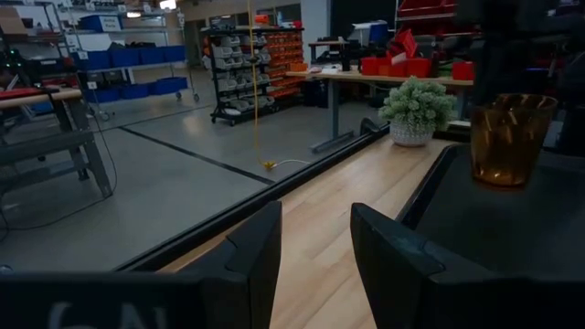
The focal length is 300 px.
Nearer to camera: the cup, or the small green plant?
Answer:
the cup
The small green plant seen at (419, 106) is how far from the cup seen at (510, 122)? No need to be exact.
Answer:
approximately 242 mm
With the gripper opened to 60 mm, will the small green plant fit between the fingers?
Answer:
no
